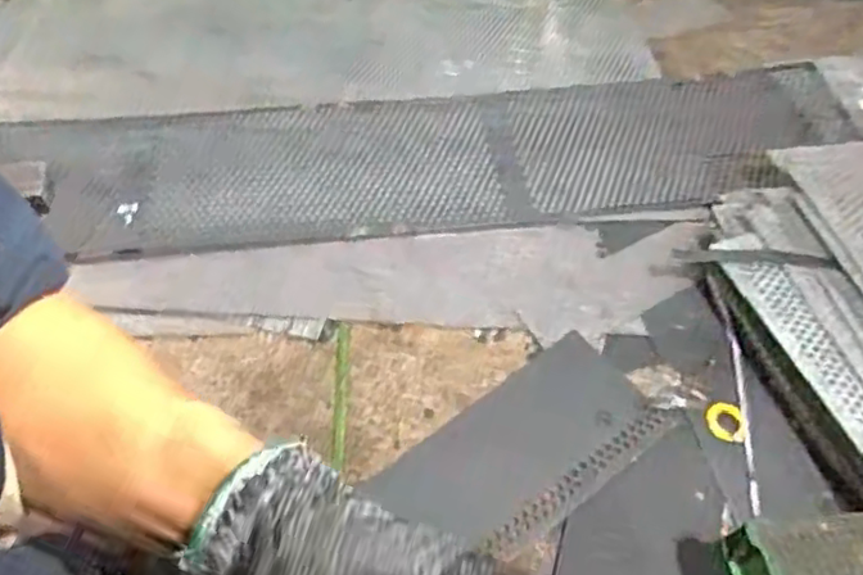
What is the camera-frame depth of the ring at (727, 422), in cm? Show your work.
Edges: (725, 402), (725, 442)
True size across the view: about 8.1 cm
Size in the image = 442 - 402 = 40 px
Focal length: about 740 px
Depth = focal length * true size / size in the image = 740 * 8.1 / 40 = 149.8 cm
